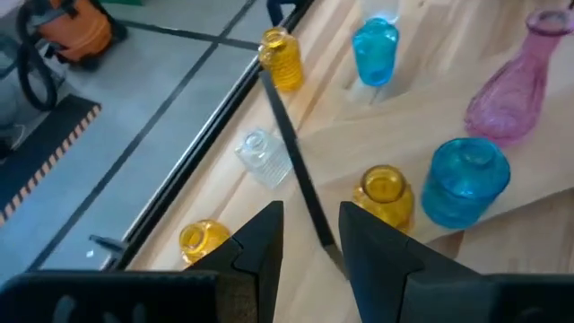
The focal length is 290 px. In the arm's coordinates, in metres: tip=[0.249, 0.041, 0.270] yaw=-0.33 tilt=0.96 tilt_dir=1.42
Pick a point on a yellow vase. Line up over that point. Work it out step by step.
Yellow vase: at (204, 234)
Going straight down, the gripper lands at: (357, 311)
Gap right in the image: about -0.161 m
Gap up in the image: about 0.074 m
Image right, in the arm's axes = (cos(yaw), sin(yaw)) = (cos(-0.33), sin(-0.33)) = (0.946, -0.324)
Image up, in the arm's axes = (-sin(yaw), cos(yaw)) = (0.324, 0.946)
Move = gap right * image right + gap up * image up = -0.161 * (0.946, -0.324) + 0.074 * (0.324, 0.946) = (-0.128, 0.122) m
Goal = tip + move = (0.249, 0.041) + (-0.128, 0.122) = (0.121, 0.163) m
Distance to move = sqrt((-0.128)^2 + 0.122^2) = 0.177 m
Lined up to begin with (within 0.02 m)? 0.177 >= 0.02, so no
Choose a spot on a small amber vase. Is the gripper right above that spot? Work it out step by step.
Small amber vase: at (383, 196)
Going straight down, the gripper lands at: (357, 311)
Gap right in the image: about 0.037 m
Gap up in the image: about 0.067 m
Image right, in the arm's axes = (cos(yaw), sin(yaw)) = (cos(-0.33), sin(-0.33)) = (0.946, -0.324)
Image up, in the arm's axes = (-sin(yaw), cos(yaw)) = (0.324, 0.946)
Move = gap right * image right + gap up * image up = 0.037 * (0.946, -0.324) + 0.067 * (0.324, 0.946) = (0.057, 0.051) m
Goal = tip + move = (0.249, 0.041) + (0.057, 0.051) = (0.306, 0.092) m
Distance to move = sqrt(0.057^2 + 0.051^2) = 0.076 m
Lined up (within 0.02 m)? 0.076 >= 0.02, so no
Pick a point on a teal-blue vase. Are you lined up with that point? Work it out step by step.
Teal-blue vase: at (375, 39)
Going straight down, the gripper lands at: (357, 311)
Gap right in the image: about 0.075 m
Gap up in the image: about 0.345 m
Image right, in the arm's axes = (cos(yaw), sin(yaw)) = (cos(-0.33), sin(-0.33)) = (0.946, -0.324)
Image up, in the arm's axes = (-sin(yaw), cos(yaw)) = (0.324, 0.946)
Move = gap right * image right + gap up * image up = 0.075 * (0.946, -0.324) + 0.345 * (0.324, 0.946) = (0.183, 0.302) m
Goal = tip + move = (0.249, 0.041) + (0.183, 0.302) = (0.432, 0.343) m
Distance to move = sqrt(0.183^2 + 0.302^2) = 0.353 m
Lined up (within 0.02 m)? 0.353 >= 0.02, so no
